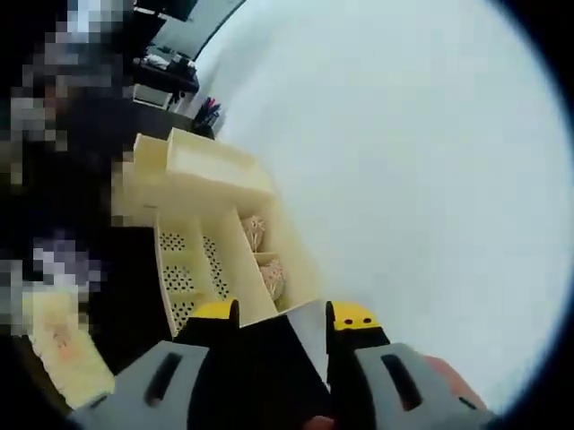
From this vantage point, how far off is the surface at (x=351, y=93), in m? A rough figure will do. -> About 0.31 metres.
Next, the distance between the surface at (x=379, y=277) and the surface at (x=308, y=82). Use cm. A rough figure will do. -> About 46 centimetres.
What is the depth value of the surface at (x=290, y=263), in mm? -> About 318 millimetres.
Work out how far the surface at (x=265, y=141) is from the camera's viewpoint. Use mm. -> About 470 millimetres.
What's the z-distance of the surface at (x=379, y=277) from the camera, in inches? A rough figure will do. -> About 10 inches.
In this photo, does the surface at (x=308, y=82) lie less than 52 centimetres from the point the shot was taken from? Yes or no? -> Yes.
